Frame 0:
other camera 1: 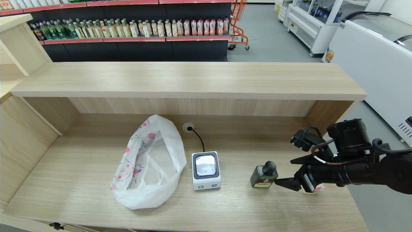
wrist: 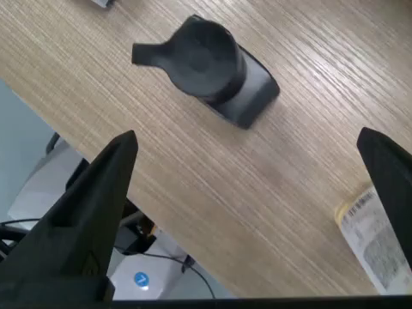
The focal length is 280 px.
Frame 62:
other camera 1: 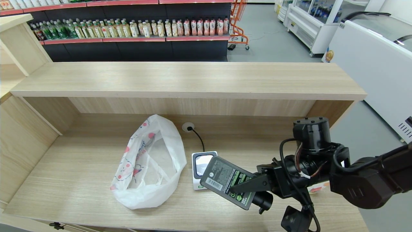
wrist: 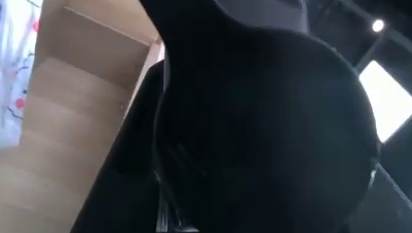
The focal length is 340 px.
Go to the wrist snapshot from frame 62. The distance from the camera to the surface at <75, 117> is 71.6 cm.
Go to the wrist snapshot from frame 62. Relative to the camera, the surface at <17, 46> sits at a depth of 44.9 cm.
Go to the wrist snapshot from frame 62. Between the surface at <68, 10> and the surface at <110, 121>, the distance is 28.9 cm.
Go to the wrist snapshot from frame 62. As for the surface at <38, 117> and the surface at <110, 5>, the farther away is the surface at <110, 5>.
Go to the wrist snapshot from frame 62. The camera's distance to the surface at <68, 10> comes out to 78.6 cm.
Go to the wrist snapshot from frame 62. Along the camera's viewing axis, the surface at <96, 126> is 73.3 cm out.
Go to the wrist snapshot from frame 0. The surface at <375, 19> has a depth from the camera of 21.6 cm.
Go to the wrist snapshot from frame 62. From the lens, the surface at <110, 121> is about 77.1 cm away.
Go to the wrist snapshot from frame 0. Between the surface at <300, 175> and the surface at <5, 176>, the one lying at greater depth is the surface at <5, 176>.
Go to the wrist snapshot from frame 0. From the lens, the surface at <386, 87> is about 21.9 cm away.
